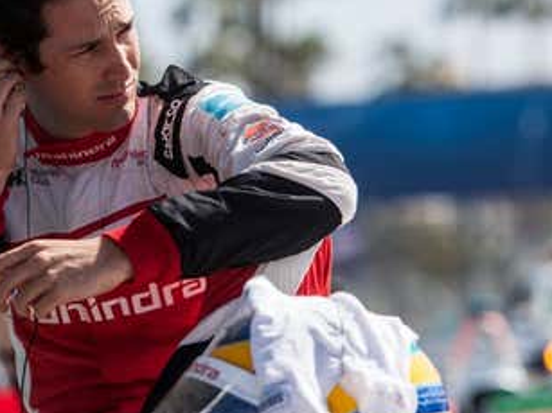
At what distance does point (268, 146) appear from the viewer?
6615mm

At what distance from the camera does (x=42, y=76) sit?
7.09 metres

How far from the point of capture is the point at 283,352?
5.78 meters

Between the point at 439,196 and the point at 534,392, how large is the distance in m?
54.3

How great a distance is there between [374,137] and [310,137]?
70.9 m

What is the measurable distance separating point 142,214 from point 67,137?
942 mm

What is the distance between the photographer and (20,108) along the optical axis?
6889mm

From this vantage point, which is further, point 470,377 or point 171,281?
point 470,377

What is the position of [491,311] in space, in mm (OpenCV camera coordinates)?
(2238, 1091, 44174)

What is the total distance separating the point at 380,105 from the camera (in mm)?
77321

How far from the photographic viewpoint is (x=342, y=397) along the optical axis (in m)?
6.07

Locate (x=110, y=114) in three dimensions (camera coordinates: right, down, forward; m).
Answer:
(-0.28, -0.16, 7.13)

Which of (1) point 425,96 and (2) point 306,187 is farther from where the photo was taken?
(1) point 425,96

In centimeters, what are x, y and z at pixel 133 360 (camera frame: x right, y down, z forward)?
(-23, 25, 701)

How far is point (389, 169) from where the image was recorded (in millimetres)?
77879

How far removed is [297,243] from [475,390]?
22.1m

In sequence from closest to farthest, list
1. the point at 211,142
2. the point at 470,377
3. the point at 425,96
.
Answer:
the point at 211,142 → the point at 470,377 → the point at 425,96

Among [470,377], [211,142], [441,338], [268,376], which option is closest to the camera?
[268,376]

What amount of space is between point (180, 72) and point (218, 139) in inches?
15.3

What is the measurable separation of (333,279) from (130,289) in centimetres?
158

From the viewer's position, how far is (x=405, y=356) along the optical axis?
6.11 meters

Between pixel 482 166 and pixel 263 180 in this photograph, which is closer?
pixel 263 180

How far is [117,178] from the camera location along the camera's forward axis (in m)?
7.18
